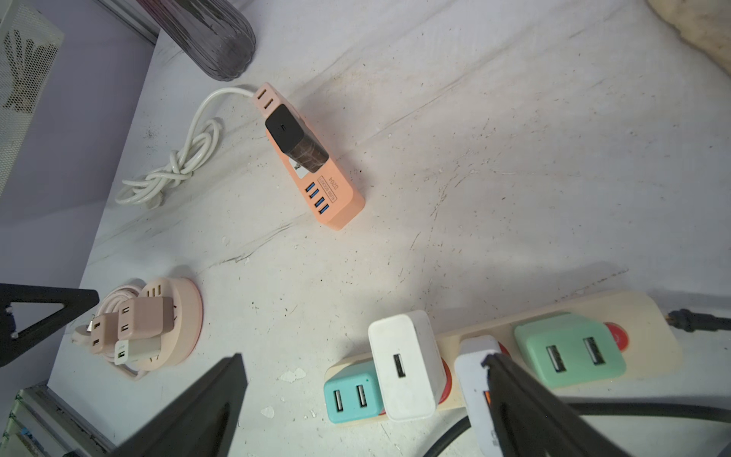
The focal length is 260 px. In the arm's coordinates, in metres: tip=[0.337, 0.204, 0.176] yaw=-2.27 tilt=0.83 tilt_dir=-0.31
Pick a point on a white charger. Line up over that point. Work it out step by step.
White charger: pixel (478, 346)
Spot straight below the gripper: (408, 342)
Offset right in the picture ≈ 0.041 m
Offset up in the picture ≈ -0.002 m
Picture right, in the arm's axes = (cos(yaw), sin(yaw)) = (cos(-2.27), sin(-2.27)) = (-0.644, -0.765)
Picture up, in the arm's axes = (-sin(yaw), cos(yaw)) = (0.765, -0.644)
Move = offset right * picture right + offset up * picture up = 0.041 * (-0.644, -0.765) + (-0.002) * (0.765, -0.644) = (-0.028, -0.030) m
Target = tip + move = (0.337, 0.204) + (-0.028, -0.030) = (0.309, 0.174) m
Distance to move = sqrt((-0.028)^2 + (-0.030)^2) = 0.041 m
Lined up before moving (within 0.02 m)? 0.041 >= 0.02, so no
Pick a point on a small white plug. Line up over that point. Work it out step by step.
Small white plug: pixel (130, 349)
Spot straight below the gripper: (408, 342)
Offset right in the picture ≈ -0.336 m
Offset up in the picture ≈ -0.028 m
Picture right, in the arm's axes = (cos(yaw), sin(yaw)) = (cos(-2.27), sin(-2.27)) = (-0.644, -0.765)
Picture up, in the arm's axes = (-sin(yaw), cos(yaw)) = (0.765, -0.644)
Move = offset right * picture right + offset up * picture up = -0.336 * (-0.644, -0.765) + (-0.028) * (0.765, -0.644) = (0.195, 0.275) m
Target = tip + move = (0.337, 0.204) + (0.195, 0.275) = (0.532, 0.479) m
Distance to move = sqrt(0.195^2 + 0.275^2) = 0.337 m
Lined up before moving (within 0.02 m)? 0.337 >= 0.02, so no
